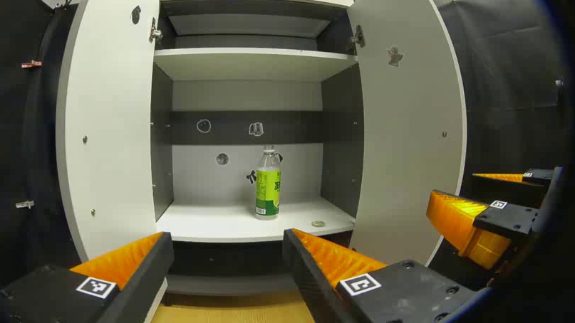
how far away is the cabinet at 251,63 from the camera in this shot
(Unit: metres) Round it.
The cabinet at 251,63 sits 0.49 metres from the camera.

Please give distance of the cabinet at 251,63 from the shelf at 212,223. (Unit: metres) Round it.
The 3D distance between the cabinet at 251,63 and the shelf at 212,223 comes to 0.46 metres.

Find the depth of the shelf at 212,223. (Unit: metres) Round it.
The camera is separated from the shelf at 212,223 by 0.54 metres.

How far does the surface at 182,7 lie from the point of view of this shot (metres)? Round it.
Seen from the camera, the surface at 182,7 lies at a depth of 0.38 metres.

Is the surface at 250,276 at less than 0.24 metres from the camera?
nope

Let me know the depth of the surface at 231,277. (Unit: metres) Round it.
The distance between the lens and the surface at 231,277 is 0.56 metres.

If I'm looking through this camera, how far away is the surface at 294,200 (metres)? Round it.
The surface at 294,200 has a depth from the camera of 0.75 metres.

Tell me the distance between the camera and the surface at 320,204. (Unit: metres) Round it.
From the viewpoint of this photo, the surface at 320,204 is 0.71 metres away.

